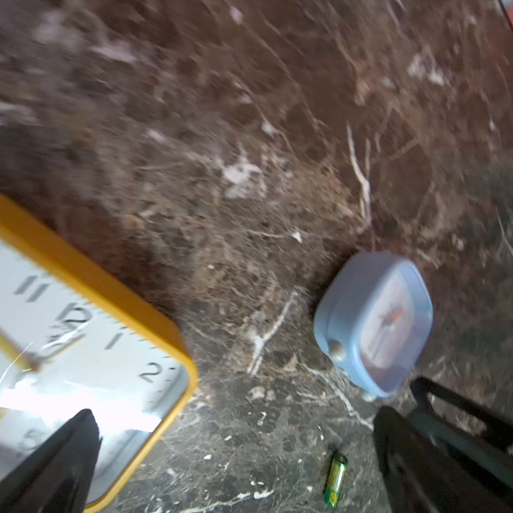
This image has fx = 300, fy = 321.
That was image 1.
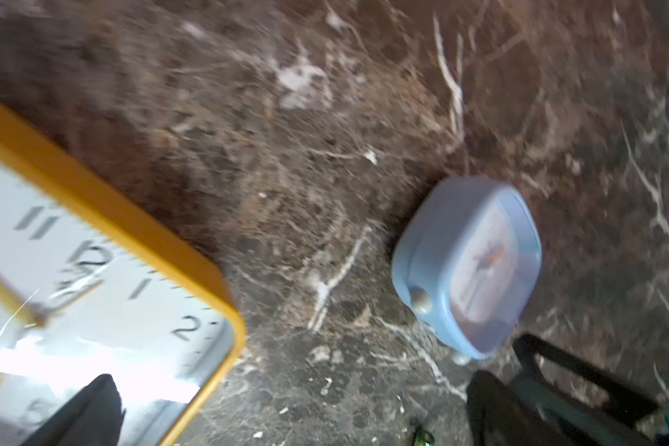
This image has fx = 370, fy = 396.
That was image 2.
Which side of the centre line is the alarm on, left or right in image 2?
Right.
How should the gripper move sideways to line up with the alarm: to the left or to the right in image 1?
Right.
